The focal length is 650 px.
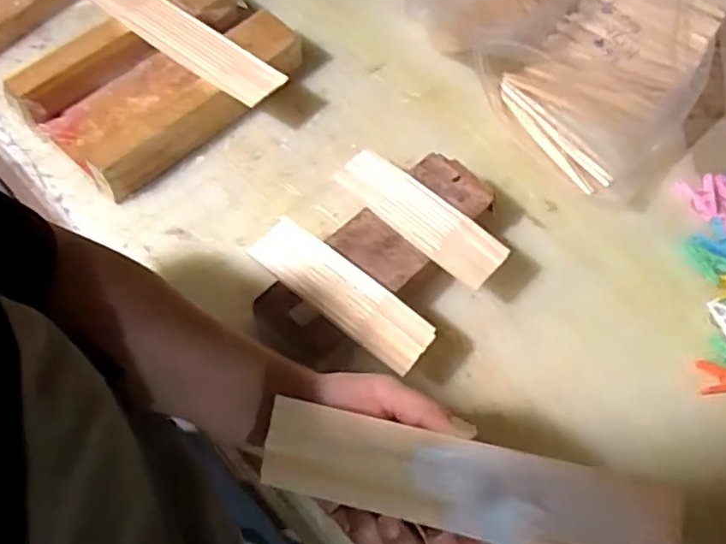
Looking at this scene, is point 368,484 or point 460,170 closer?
point 368,484

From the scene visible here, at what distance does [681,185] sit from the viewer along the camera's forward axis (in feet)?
2.385

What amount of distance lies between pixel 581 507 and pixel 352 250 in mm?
305

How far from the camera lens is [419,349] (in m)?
0.550

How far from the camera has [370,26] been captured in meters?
0.825

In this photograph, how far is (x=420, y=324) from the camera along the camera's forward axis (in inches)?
21.97

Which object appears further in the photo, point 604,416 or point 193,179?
point 193,179

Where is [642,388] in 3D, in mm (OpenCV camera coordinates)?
(268, 112, 635)

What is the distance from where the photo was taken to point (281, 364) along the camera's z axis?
0.420m

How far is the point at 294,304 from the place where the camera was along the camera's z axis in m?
0.573

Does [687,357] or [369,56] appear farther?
[369,56]

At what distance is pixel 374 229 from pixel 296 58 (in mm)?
259

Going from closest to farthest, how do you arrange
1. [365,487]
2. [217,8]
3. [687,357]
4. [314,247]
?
[365,487], [314,247], [687,357], [217,8]

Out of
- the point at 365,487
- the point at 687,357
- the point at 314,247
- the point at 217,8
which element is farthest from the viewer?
the point at 217,8

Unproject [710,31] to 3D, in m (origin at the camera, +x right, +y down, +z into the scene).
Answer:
(0.399, -0.278, 0.741)

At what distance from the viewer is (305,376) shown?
416 mm

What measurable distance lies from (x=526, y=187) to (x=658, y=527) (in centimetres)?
42.4

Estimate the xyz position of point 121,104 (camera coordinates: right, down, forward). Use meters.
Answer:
(-0.278, -0.193, 0.727)

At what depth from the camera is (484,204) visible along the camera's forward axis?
643 mm

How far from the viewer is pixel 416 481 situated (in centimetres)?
37.9

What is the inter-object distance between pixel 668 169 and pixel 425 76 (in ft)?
0.975

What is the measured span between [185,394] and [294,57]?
46.6 cm

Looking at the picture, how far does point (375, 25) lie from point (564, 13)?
0.775ft
